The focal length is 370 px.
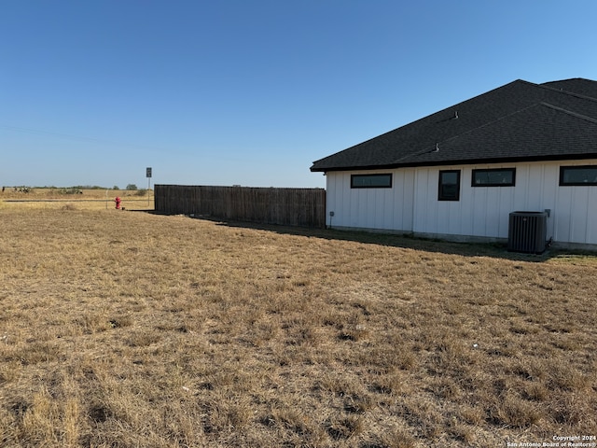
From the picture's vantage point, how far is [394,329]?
4297mm

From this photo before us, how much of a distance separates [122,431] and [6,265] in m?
6.96

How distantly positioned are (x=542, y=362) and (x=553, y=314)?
1.73m

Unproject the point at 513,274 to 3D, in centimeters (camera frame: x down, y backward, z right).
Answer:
(96, -696, 407)

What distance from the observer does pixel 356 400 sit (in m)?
2.80

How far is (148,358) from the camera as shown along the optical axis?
3457mm

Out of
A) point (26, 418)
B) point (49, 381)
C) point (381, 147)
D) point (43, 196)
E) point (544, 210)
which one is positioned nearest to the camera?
point (26, 418)

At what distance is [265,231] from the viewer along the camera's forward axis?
14.2 meters

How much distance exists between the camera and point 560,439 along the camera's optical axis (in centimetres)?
238

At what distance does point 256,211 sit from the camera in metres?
18.9

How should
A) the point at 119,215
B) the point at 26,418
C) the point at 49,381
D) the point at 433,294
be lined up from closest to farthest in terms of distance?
1. the point at 26,418
2. the point at 49,381
3. the point at 433,294
4. the point at 119,215

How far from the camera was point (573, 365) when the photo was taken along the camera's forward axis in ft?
11.0

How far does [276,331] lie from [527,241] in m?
8.13

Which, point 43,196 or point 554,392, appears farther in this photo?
point 43,196

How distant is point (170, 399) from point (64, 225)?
14272 mm

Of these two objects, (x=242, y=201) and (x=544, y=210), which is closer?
(x=544, y=210)

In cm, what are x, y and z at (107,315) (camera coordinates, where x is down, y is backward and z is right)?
(116, -465, -241)

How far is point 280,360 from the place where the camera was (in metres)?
3.48

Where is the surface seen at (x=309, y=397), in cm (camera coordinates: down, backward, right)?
(135, -287, 8)

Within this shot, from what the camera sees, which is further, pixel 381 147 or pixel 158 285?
pixel 381 147

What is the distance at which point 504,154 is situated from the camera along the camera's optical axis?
33.9 feet

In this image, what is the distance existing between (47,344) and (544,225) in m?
10.6

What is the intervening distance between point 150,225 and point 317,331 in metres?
12.4
